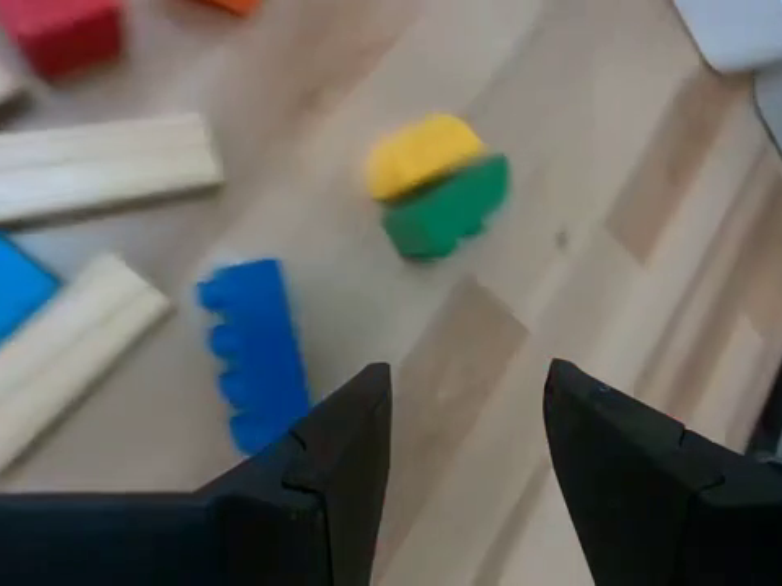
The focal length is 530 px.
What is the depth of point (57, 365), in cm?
15.6
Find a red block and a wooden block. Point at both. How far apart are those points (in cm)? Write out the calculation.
Red block: pixel (65, 31), depth ≈ 14.7 cm
Wooden block: pixel (26, 176), depth ≈ 15.2 cm
Gap in the image plane ≈ 4.2 cm
Depth gap = 15.2 - 14.7 = 0.5 cm
Total distance = sqrt(gap in the image plane^2 + depth gap^2) = sqrt(4.2^2 + 0.5^2) = 4.2 cm
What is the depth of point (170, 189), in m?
0.170
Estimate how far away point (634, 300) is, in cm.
29.4
